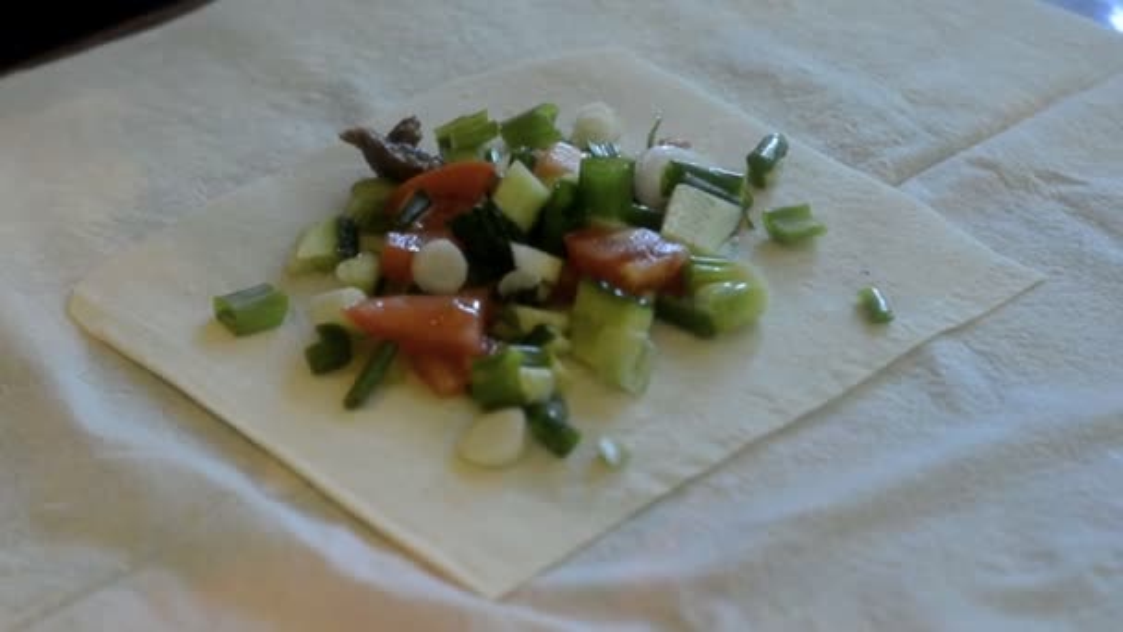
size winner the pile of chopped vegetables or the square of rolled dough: The square of rolled dough
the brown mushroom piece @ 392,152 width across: 1.0 centimetres
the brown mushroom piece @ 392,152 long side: 1.8 centimetres
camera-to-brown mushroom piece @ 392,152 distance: 34.2 centimetres
